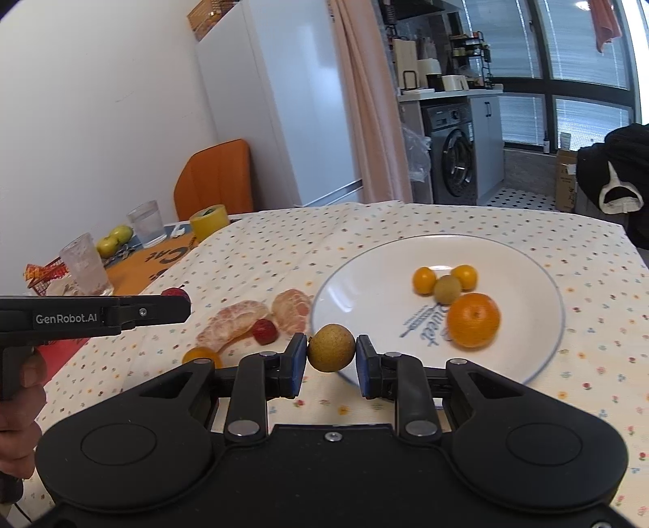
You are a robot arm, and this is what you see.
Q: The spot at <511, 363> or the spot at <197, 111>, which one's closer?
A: spot at <511, 363>
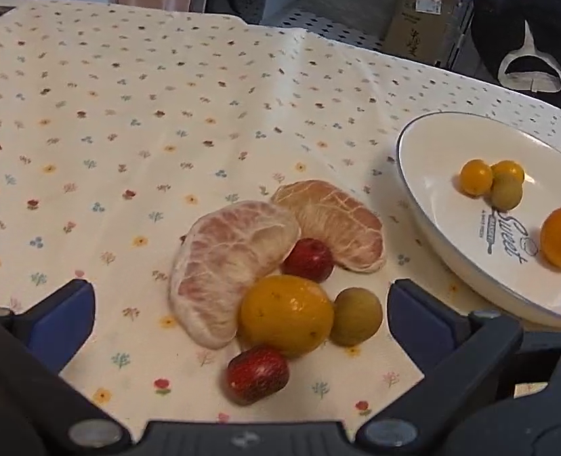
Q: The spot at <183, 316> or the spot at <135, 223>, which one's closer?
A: spot at <183, 316>
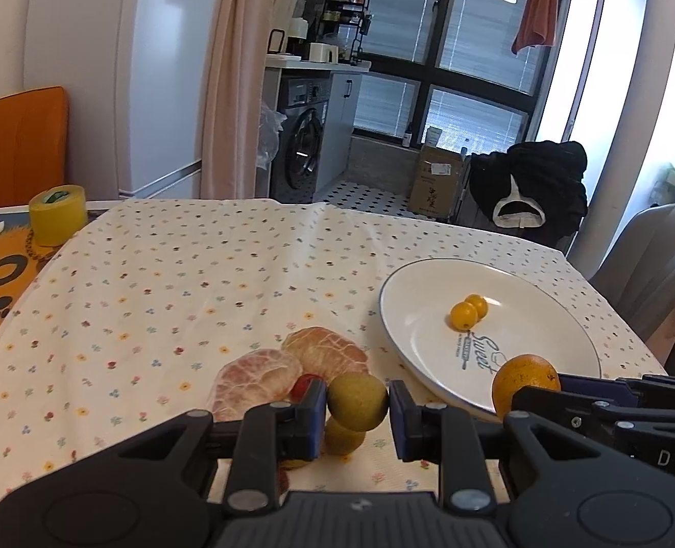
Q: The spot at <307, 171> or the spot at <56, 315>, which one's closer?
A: spot at <56, 315>
